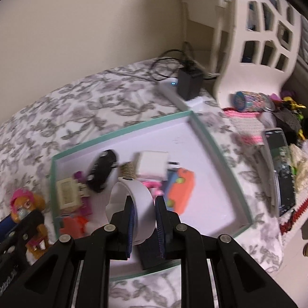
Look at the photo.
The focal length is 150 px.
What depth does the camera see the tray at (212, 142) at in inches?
~9.4 inches
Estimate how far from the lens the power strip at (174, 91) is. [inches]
~11.9 inches
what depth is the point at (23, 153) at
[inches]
~11.0 inches
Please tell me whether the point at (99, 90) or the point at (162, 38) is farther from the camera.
The point at (162, 38)
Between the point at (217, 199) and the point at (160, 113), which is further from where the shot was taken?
The point at (160, 113)
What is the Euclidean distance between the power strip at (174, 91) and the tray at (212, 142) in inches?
~5.8 inches
